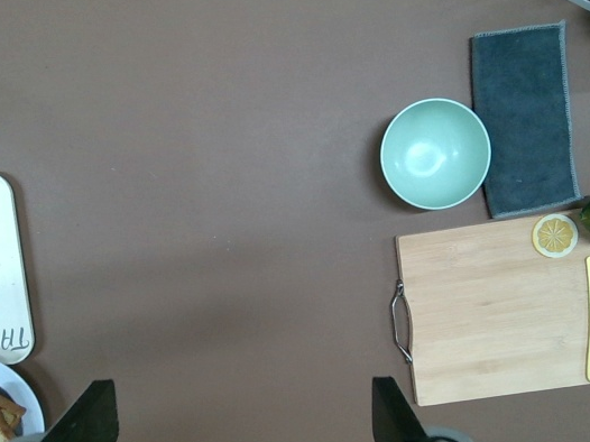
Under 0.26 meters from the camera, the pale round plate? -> No
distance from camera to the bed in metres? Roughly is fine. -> No bed in view
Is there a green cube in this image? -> No
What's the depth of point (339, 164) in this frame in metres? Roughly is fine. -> 0.58
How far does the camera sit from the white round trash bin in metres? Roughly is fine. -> Not in this picture
